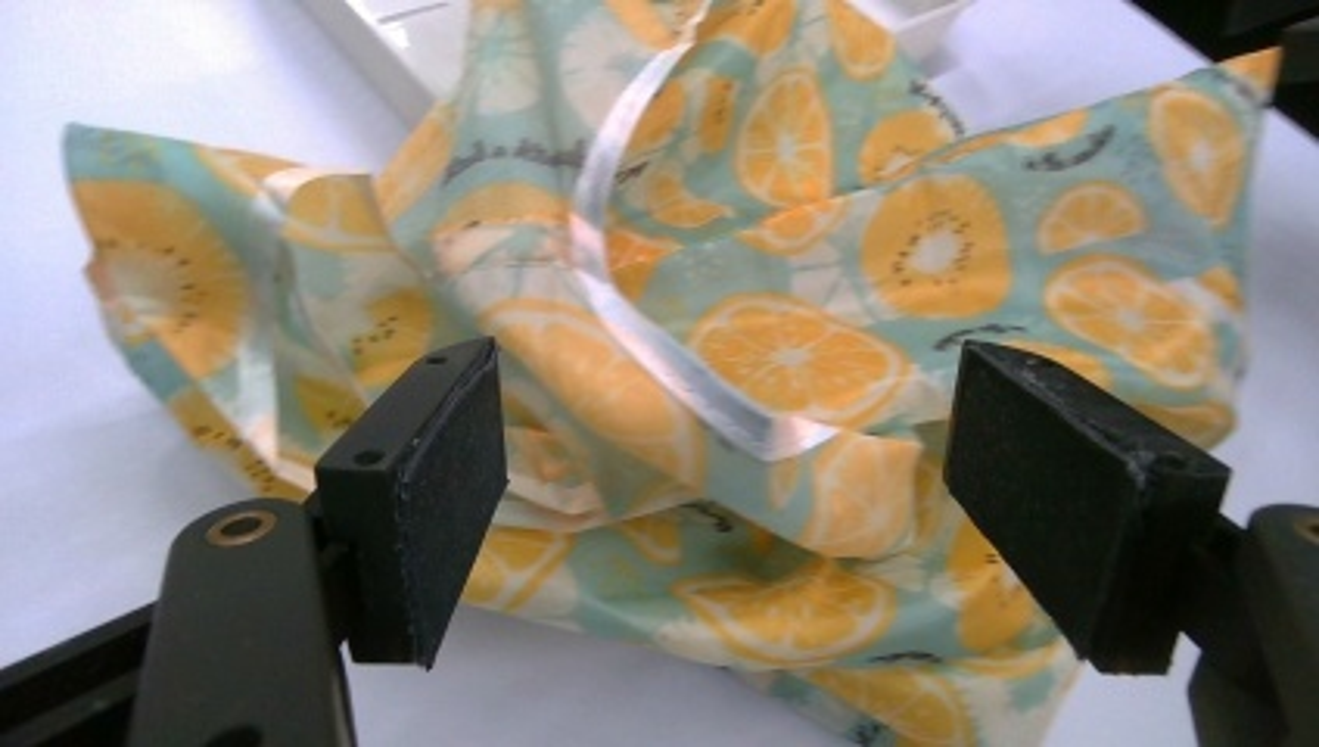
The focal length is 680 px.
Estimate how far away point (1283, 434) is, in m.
0.316
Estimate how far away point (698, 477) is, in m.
0.126
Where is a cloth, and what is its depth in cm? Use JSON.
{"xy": [748, 312], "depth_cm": 17.6}
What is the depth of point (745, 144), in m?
0.210
